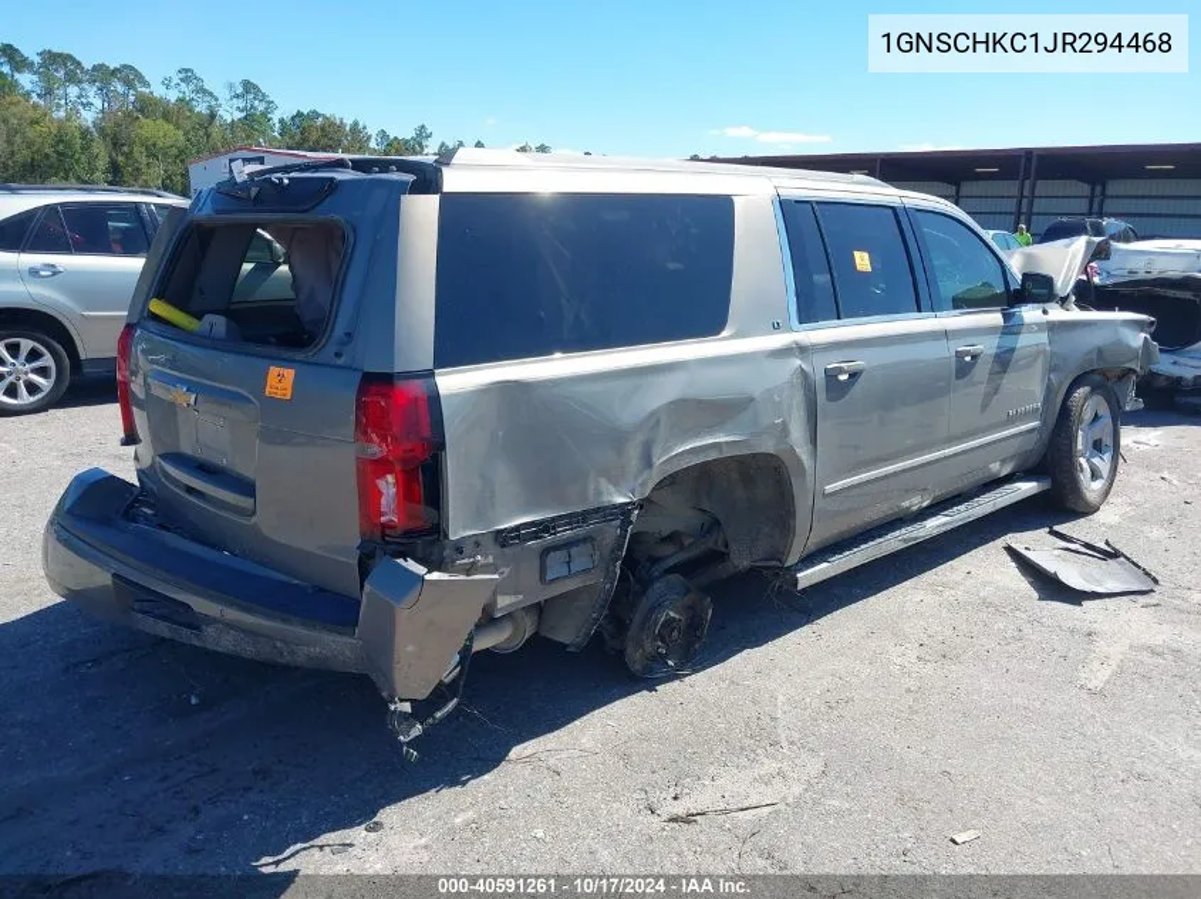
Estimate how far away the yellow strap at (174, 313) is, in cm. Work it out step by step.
Endpoints: (148, 302), (198, 329)
Real size ≈ 22.8 cm
Apparent size = √((198 − 148)² + (329 − 302)²) = 57 px
Focal length ≈ 950 px
Distance = focal length × real size ÷ apparent size = 950 × 22.8 ÷ 57 = 380.0 cm
